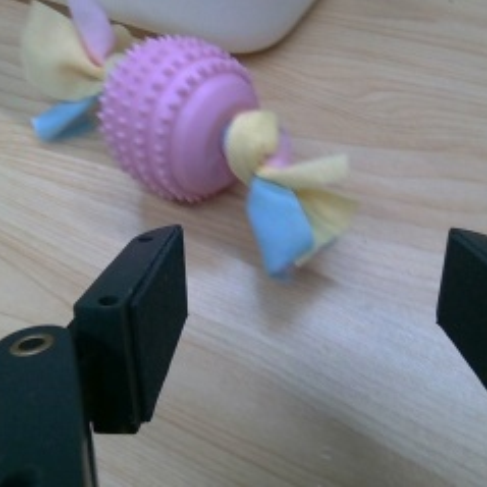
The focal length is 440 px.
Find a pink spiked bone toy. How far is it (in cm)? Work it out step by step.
Position in the image: (192, 135)
Endpoints: (147, 187), (226, 53)
Size in pixels = sqrt((226 - 147)^2 + (187 - 53)^2) = 156 px
Actual size: about 5.3 cm
Distance = focal length * actual size / size in pixels = 440 * 5.3 / 156 = 14.9 cm
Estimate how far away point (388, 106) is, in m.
0.210
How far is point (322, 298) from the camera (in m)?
0.158
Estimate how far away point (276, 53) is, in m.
0.231
